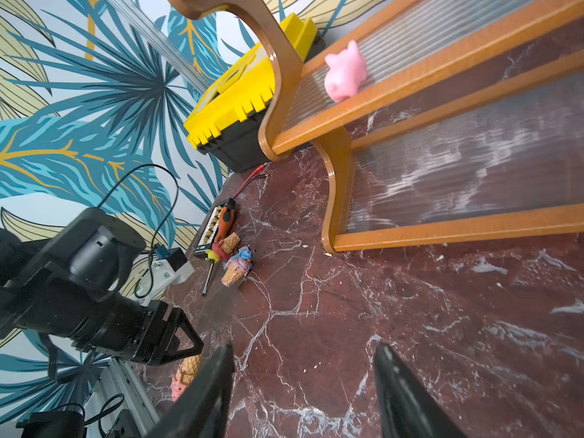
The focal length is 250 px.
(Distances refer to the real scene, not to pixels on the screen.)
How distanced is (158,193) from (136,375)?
42.0cm

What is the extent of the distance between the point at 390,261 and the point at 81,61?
31.51 inches

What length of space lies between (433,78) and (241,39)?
1.989 feet

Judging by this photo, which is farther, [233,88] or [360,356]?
[233,88]

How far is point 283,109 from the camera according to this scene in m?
0.277

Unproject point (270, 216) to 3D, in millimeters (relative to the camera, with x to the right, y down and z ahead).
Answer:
(-42, -4, 496)

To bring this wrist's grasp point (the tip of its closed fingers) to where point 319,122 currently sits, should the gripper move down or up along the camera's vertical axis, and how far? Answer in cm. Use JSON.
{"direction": "up", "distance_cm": 12.9}

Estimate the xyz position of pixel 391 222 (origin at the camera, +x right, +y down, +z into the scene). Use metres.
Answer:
(0.124, 0.004, 0.300)

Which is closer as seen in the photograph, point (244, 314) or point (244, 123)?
point (244, 314)

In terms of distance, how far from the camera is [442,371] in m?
0.206

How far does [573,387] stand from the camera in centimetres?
15.7

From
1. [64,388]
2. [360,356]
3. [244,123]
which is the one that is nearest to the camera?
[360,356]

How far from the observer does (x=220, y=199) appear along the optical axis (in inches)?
27.93

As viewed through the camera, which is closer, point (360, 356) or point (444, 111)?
point (360, 356)

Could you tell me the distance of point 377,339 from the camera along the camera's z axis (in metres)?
0.251

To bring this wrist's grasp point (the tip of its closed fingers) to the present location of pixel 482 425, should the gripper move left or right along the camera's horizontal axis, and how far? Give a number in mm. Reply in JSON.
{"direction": "right", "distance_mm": 135}

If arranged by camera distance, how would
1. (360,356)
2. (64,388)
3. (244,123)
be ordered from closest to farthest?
(360,356), (244,123), (64,388)

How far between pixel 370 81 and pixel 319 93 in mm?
69

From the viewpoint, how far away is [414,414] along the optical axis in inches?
2.47

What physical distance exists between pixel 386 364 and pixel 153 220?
753mm

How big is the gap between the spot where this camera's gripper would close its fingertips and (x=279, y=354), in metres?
0.253

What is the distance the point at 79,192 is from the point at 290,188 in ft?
1.663

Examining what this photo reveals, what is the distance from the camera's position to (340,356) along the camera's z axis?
0.268 metres

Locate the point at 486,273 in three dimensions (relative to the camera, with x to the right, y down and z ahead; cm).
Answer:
(17.8, 4.6, 21.8)

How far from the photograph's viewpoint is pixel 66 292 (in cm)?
26.7

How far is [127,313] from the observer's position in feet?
1.024

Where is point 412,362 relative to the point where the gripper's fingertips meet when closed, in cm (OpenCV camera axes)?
(10.7, 7.3, 12.7)
